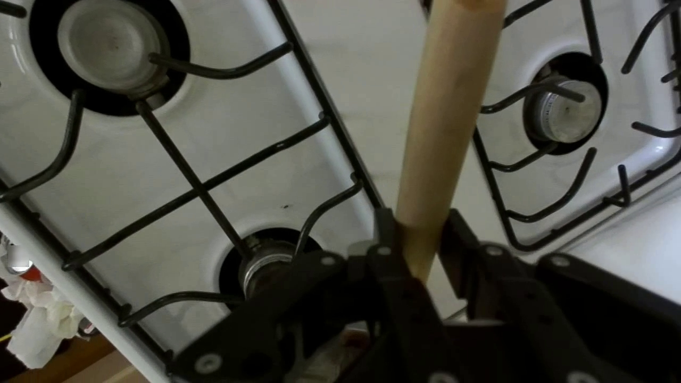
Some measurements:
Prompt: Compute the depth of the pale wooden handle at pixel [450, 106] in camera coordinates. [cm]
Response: Around 11.4 centimeters.

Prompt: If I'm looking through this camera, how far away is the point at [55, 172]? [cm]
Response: It's roughly 24.6 centimeters from the lens.

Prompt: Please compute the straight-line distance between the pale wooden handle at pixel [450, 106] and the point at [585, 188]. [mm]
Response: That's roughly 372 millimeters.

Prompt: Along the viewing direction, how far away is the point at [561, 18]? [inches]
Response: Approximately 14.1 inches.

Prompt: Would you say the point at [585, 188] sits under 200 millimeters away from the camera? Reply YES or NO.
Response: NO

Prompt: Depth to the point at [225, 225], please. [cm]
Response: It's roughly 28.4 centimeters from the lens.

